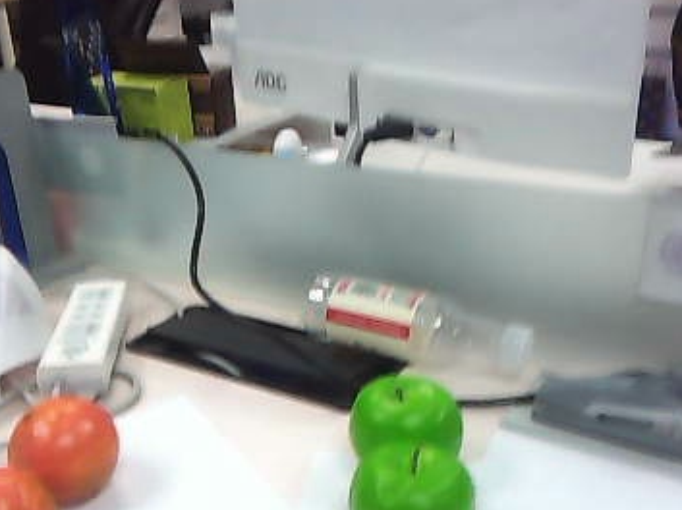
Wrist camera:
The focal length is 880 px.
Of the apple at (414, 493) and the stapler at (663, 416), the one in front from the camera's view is the apple.
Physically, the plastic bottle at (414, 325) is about 8.0 inches in length.
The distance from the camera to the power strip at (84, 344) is 31.1 inches.
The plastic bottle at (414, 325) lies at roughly 30.0 inches from the camera.
